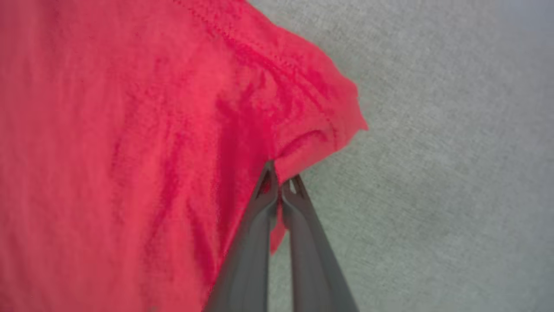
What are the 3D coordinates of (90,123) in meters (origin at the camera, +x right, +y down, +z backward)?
(-0.089, -0.015, -0.098)

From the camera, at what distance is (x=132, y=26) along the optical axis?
9.4 cm

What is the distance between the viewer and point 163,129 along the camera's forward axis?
0.103m

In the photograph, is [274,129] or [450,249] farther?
[450,249]

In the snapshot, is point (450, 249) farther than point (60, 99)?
Yes

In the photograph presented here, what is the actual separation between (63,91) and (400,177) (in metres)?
0.178

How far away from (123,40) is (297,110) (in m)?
0.087

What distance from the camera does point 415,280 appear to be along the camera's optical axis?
0.132 metres

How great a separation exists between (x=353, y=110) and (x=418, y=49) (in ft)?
0.166

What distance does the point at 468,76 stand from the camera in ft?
0.384

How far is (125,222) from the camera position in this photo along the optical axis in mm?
105

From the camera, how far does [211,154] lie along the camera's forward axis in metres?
0.104

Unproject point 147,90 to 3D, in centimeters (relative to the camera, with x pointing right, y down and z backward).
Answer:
(-6.1, -3.1, -10.0)

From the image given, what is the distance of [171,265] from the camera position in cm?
10.9

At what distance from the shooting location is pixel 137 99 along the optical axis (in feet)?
0.327

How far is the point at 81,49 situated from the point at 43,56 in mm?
19

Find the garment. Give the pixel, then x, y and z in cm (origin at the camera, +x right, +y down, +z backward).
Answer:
[302, 130], at (1.3, -1.1, -10.2)
